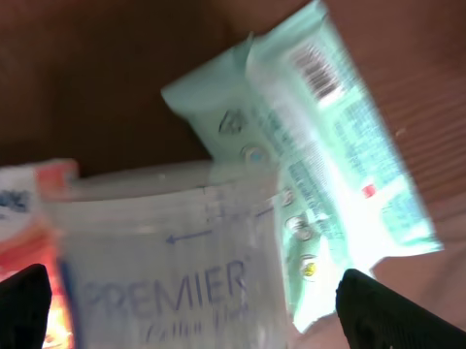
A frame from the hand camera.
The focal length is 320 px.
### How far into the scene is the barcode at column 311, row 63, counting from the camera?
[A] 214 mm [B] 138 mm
[B] 138 mm

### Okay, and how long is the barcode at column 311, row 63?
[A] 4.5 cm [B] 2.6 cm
[B] 2.6 cm

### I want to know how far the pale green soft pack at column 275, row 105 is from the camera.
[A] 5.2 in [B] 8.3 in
[A] 5.2 in

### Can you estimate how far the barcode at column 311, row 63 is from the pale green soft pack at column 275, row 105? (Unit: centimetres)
2.7 cm.

